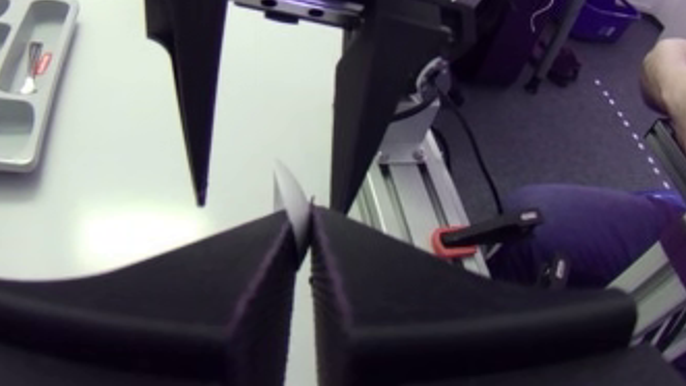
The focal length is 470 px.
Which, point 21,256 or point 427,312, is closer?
point 427,312

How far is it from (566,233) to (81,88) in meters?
0.725

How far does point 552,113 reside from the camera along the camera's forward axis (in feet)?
6.150

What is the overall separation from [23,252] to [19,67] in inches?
9.75

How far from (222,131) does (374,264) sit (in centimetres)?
43.2

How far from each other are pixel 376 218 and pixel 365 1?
0.260m

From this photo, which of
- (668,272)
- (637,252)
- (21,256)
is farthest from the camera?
(637,252)

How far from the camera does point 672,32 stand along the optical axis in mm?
2843

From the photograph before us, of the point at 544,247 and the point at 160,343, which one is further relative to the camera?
the point at 544,247

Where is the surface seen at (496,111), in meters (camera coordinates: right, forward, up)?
(0.614, 1.784, 0.306)

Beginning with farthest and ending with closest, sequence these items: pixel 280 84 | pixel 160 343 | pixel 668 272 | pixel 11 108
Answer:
pixel 280 84 → pixel 11 108 → pixel 668 272 → pixel 160 343

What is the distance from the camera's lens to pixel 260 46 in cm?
57.6

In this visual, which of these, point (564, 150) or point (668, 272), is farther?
point (564, 150)

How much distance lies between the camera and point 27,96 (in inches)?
15.38

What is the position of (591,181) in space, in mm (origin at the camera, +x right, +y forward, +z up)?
(972, 1665, 3)

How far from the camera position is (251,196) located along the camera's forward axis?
0.438 metres

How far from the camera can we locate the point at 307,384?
34.5cm

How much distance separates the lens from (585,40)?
240.8 cm

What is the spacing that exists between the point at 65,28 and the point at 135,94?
0.133 m

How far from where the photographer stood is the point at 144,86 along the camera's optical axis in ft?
1.603

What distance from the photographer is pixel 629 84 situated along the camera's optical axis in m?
2.225

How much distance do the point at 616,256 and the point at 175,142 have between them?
0.684 meters

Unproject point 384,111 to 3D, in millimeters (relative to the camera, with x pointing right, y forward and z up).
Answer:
(15, 171, 30)
